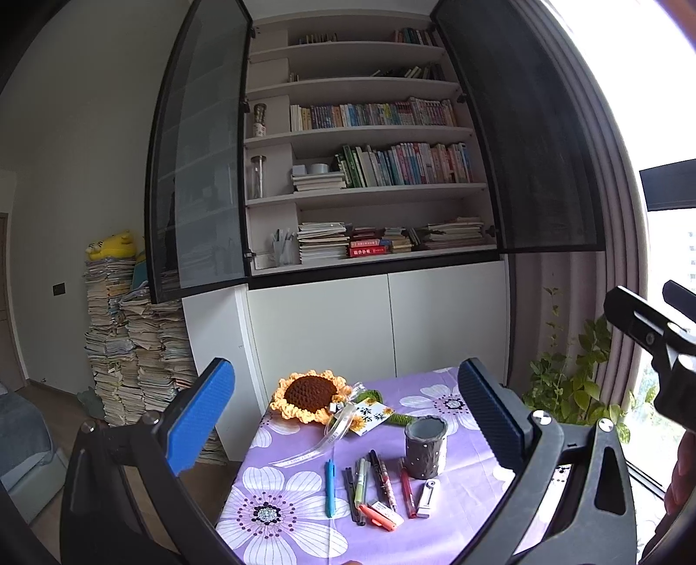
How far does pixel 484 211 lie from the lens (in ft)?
3.443

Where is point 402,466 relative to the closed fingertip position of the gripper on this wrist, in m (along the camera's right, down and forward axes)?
(0.095, 0.290, 0.257)

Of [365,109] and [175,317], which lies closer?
[175,317]

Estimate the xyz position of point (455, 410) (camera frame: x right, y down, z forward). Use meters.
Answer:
(0.249, 0.297, 0.544)

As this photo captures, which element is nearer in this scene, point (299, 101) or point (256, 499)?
point (256, 499)

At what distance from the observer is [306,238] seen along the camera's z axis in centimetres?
98.4

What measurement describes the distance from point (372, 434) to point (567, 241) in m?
0.803

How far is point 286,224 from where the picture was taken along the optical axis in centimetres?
100.5

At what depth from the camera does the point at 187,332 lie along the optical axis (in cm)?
92.6

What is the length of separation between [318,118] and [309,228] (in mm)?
548

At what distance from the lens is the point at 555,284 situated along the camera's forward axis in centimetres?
76.7

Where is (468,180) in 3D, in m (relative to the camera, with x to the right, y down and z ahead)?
(0.556, -0.485, 1.092)

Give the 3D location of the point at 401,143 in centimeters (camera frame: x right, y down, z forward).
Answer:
(23.6, -63.6, 107.2)

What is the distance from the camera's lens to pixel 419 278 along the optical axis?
96.6 centimetres

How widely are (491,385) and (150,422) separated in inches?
4.72

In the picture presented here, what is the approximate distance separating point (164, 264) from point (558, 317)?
1204mm

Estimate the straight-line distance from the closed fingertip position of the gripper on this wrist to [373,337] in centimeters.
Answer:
86.1

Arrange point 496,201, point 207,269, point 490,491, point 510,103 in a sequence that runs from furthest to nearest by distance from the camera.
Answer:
point 496,201
point 510,103
point 207,269
point 490,491

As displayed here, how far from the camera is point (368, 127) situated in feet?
3.099

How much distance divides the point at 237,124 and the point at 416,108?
32.37 inches

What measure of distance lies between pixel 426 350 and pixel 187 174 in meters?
1.002

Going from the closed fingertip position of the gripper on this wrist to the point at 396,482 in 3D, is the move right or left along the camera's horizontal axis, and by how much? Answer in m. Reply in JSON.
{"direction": "right", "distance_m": 0.080}

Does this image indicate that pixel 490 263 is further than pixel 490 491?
Yes

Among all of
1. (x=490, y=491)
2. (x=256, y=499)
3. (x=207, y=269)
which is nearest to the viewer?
(x=490, y=491)

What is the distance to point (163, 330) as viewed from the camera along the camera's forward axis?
0.929 m

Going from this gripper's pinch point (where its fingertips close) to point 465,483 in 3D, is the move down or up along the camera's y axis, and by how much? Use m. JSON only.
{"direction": "down", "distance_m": 0.289}

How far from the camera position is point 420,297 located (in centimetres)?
97.2
